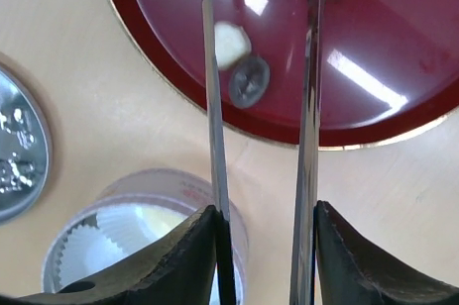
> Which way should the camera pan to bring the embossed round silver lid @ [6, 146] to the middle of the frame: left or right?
left
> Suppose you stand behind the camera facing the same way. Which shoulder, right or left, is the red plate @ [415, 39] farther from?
left
